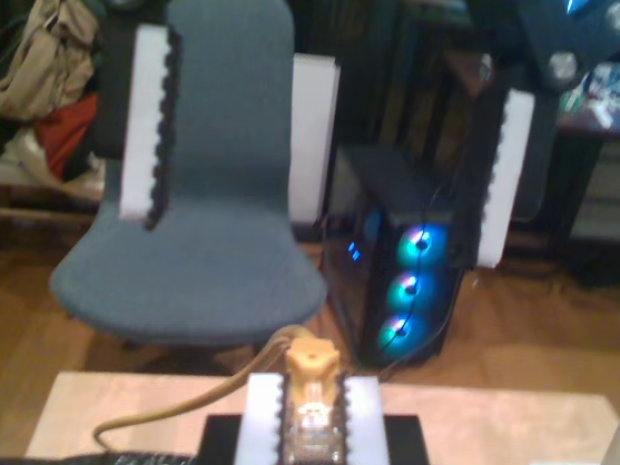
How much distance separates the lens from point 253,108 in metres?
1.471

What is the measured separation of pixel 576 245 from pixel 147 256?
71.01 inches

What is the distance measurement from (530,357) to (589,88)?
0.861 metres

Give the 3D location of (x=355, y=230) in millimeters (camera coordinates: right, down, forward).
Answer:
(134, -5, 1988)

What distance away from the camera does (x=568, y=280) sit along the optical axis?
2.531 m

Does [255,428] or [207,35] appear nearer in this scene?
[255,428]

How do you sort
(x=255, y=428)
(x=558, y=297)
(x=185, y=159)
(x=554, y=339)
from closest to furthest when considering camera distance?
(x=255, y=428) < (x=185, y=159) < (x=554, y=339) < (x=558, y=297)

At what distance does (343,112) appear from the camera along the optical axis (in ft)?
8.080

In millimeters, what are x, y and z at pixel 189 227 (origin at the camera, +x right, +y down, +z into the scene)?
(-265, -11, 1508)

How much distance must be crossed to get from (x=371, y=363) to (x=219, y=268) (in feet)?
2.356

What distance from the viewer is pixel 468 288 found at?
7.853ft

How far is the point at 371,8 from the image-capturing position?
2327 mm

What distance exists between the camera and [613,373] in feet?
6.832

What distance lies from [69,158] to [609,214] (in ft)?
6.287

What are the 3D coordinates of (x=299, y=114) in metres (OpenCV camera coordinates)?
(-0.033, -0.388, 2.228)

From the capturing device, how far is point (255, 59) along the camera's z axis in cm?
144.3

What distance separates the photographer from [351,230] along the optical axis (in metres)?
2.029

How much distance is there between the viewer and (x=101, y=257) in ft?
4.475

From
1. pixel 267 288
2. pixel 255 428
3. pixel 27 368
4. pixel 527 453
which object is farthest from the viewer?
pixel 27 368

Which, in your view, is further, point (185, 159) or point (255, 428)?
point (185, 159)

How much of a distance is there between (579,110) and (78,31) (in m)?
1.361

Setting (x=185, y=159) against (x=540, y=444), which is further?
(x=185, y=159)

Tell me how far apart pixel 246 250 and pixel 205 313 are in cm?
23.2
